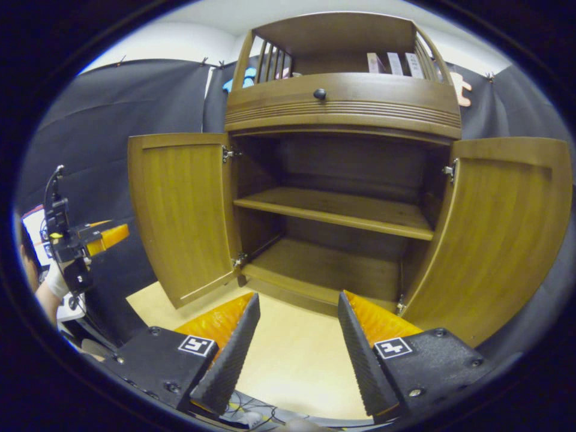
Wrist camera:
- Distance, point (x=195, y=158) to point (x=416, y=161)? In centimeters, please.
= 70.8
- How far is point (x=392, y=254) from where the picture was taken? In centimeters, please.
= 69.3
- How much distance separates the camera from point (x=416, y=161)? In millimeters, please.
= 556
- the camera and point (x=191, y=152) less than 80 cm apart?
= yes
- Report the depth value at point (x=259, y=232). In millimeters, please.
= 730
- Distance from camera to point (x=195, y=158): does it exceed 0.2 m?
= yes
